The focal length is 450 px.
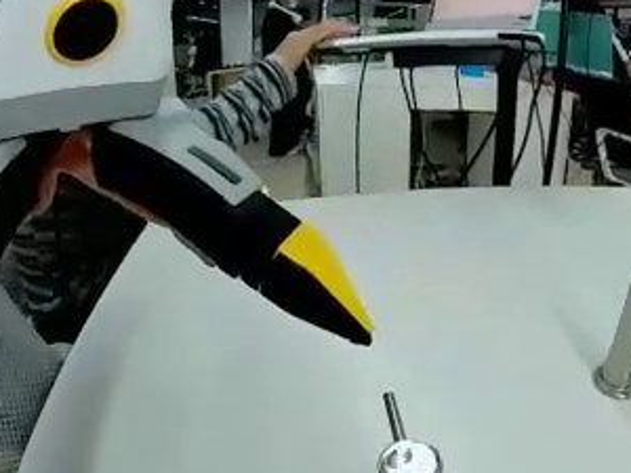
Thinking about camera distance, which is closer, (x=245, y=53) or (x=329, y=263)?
(x=329, y=263)

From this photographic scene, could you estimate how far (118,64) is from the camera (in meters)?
0.138

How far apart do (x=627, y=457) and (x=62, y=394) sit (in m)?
0.294

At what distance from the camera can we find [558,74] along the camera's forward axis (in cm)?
148.5

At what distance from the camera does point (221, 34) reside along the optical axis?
5.021 m

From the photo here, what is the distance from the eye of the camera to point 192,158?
169mm

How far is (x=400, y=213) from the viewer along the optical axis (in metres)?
0.408

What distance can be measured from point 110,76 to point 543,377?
9.24 inches

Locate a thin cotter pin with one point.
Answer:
(394, 413)

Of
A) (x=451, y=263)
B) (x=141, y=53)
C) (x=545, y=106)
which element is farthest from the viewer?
(x=545, y=106)

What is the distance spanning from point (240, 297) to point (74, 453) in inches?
5.90

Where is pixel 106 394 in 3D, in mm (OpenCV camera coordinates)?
(-118, 80, 215)

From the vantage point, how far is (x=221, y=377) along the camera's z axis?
221 mm

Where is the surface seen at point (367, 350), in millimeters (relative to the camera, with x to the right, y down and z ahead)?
(27, 61, 232)

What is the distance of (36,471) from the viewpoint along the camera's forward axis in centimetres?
16.5

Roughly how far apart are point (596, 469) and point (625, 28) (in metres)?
6.410

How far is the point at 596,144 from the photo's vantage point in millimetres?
1749

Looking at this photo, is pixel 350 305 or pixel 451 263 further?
pixel 451 263
